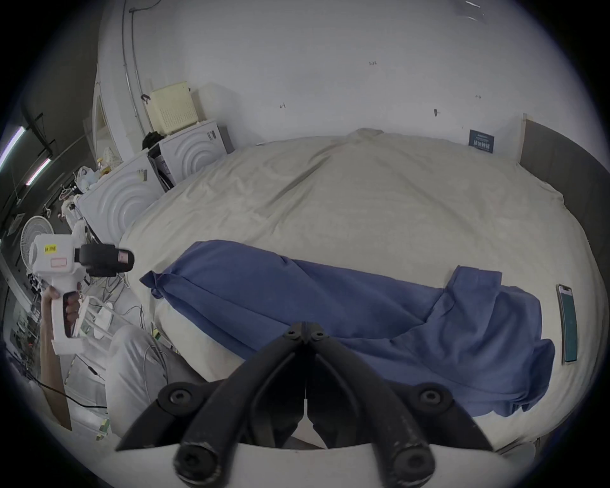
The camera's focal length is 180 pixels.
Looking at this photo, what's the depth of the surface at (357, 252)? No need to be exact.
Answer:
11 inches
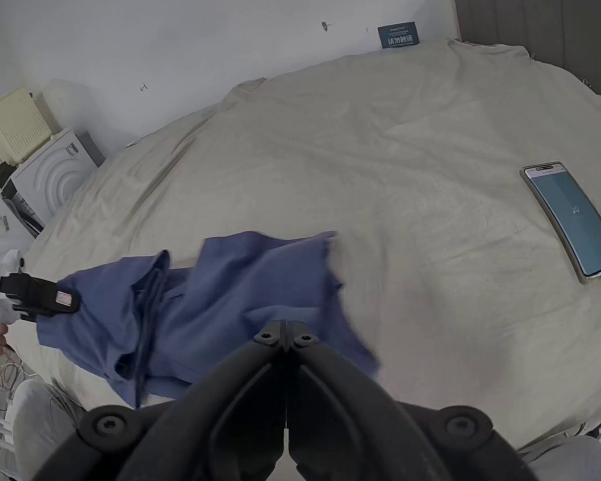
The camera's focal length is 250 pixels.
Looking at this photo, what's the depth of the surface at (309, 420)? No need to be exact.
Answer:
3 inches
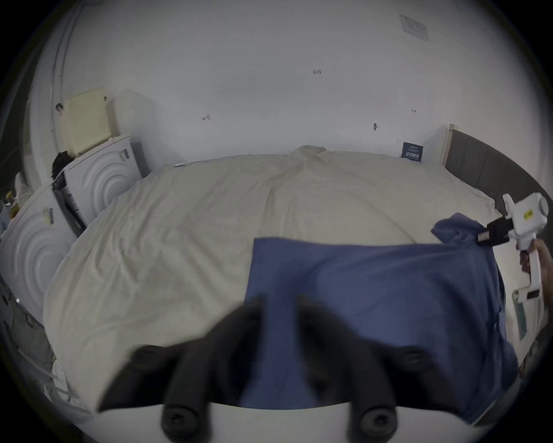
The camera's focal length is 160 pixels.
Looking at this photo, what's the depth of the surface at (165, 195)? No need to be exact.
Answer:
21 inches
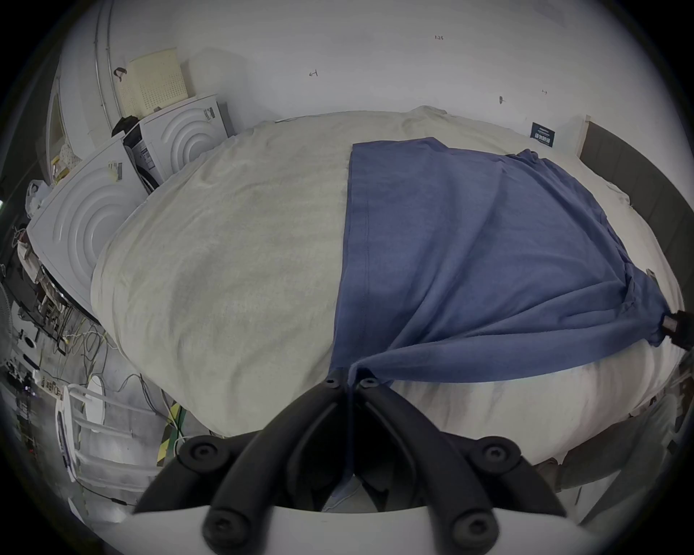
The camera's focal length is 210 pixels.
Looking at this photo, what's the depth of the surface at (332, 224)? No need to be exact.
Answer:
9 inches
